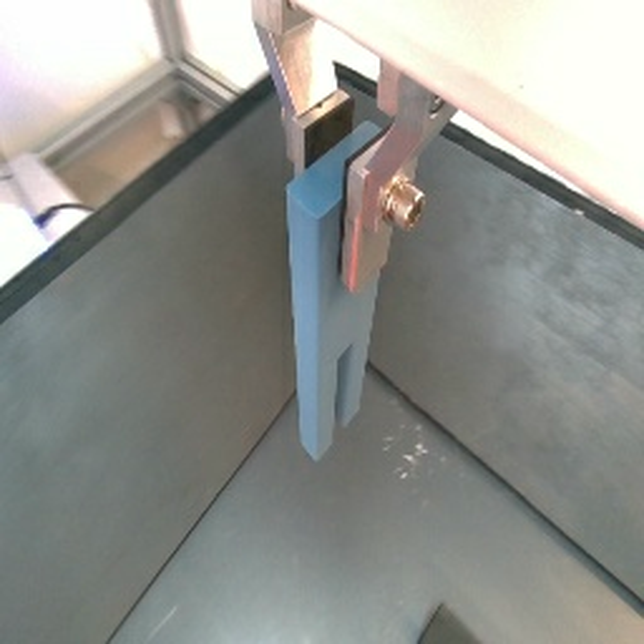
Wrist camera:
- So how far away from us is the spot at pixel (61, 378) in this picture?
a) 319 mm
b) 1227 mm
c) 626 mm
d) 162 mm
- a
- Give me the depth of the spot at pixel (340, 605).
a) 236 mm
b) 356 mm
c) 156 mm
- b
- Depth-wise, the spot at pixel (159, 139) or the spot at pixel (582, 569): which comes first?
a) the spot at pixel (582, 569)
b) the spot at pixel (159, 139)
- a
- Find the distance between the spot at pixel (61, 378) and the spot at pixel (184, 59).
a) 661 mm
b) 340 mm
c) 1285 mm
d) 175 mm
- a
- Find the depth of the spot at pixel (184, 59).
a) 1273 mm
b) 805 mm
- b
